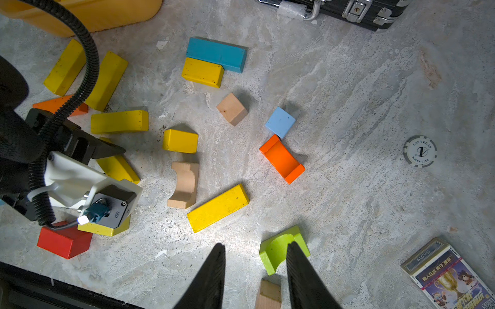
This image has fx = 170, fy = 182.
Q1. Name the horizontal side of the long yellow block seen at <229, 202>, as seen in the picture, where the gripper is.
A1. right

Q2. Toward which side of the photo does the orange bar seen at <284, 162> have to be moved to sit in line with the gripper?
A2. left

